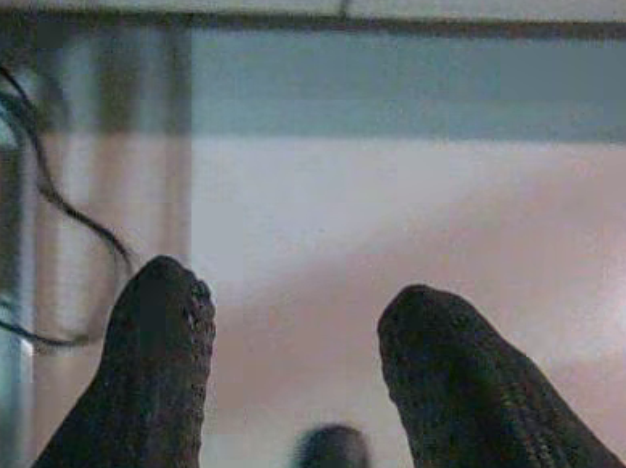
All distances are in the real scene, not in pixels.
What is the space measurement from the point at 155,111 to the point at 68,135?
0.297ft

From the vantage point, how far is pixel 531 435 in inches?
2.70

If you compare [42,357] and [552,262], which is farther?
[552,262]

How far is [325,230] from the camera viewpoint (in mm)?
647

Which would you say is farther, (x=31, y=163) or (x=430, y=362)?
(x=31, y=163)

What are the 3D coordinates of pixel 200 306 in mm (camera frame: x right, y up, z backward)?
(-17, -11, -94)

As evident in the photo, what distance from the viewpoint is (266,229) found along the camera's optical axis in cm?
64.0

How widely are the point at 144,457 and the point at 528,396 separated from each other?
0.140 feet

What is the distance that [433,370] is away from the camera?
8.4 cm

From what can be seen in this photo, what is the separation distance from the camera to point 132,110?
648 mm

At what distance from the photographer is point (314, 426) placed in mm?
605

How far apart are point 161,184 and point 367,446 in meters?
0.324

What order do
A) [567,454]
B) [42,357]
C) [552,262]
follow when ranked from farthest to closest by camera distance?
1. [552,262]
2. [42,357]
3. [567,454]

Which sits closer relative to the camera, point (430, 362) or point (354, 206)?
point (430, 362)

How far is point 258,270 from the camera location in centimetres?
63.2

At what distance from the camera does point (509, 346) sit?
0.272 ft

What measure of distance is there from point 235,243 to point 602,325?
376mm

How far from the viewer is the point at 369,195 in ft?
2.156

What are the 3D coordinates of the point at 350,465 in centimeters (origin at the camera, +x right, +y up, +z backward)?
(3.4, -21.7, -59.6)

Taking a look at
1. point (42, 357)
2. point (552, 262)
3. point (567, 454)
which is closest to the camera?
point (567, 454)

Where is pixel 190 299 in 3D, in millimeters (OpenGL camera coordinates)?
(-18, -9, -91)

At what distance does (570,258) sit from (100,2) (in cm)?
52.1

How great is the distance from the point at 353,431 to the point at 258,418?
9.1 cm
